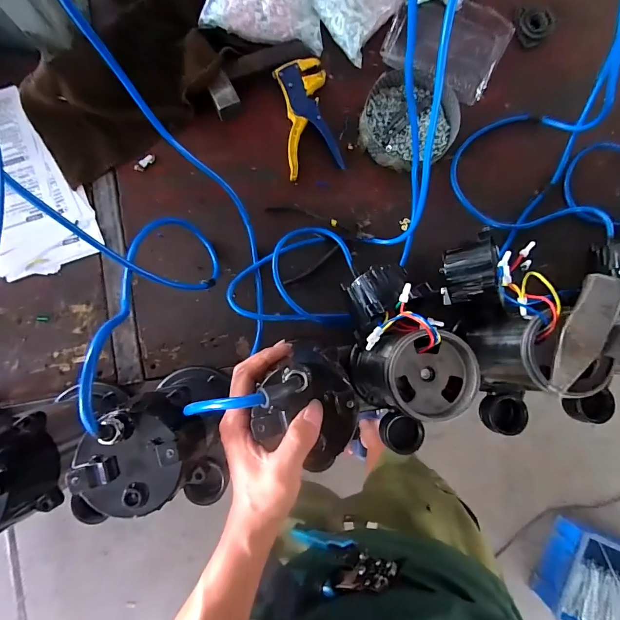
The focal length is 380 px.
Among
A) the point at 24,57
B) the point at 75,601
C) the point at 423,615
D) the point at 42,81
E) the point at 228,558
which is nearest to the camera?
the point at 228,558

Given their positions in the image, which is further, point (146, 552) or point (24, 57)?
point (146, 552)

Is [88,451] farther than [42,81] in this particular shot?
No

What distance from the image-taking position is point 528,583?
139.6 cm

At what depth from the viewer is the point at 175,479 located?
300 mm

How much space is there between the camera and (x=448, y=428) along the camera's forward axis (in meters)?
1.386

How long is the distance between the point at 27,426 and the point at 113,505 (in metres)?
0.125

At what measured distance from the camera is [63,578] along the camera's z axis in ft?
4.071

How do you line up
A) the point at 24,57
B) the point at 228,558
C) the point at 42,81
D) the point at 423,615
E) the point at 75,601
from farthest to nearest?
the point at 75,601 > the point at 24,57 > the point at 42,81 > the point at 423,615 > the point at 228,558

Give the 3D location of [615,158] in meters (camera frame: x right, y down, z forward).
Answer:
(0.490, -0.243, 0.608)

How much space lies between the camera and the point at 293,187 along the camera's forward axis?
566 mm

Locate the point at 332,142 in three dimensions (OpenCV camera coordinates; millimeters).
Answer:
(34, -249, 562)

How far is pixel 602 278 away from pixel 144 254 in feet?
1.769

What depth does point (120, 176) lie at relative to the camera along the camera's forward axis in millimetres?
545

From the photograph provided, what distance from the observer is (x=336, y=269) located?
551 mm

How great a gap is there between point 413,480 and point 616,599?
131.8cm

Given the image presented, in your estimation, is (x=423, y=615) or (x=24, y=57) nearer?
(x=423, y=615)

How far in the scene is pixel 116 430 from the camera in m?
0.283

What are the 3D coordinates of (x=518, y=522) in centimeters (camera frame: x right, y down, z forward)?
(74.5, 75.9, 135.1)

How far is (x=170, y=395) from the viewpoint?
352 millimetres

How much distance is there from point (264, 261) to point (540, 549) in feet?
5.212

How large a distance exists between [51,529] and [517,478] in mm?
1586

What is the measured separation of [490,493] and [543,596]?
415 millimetres
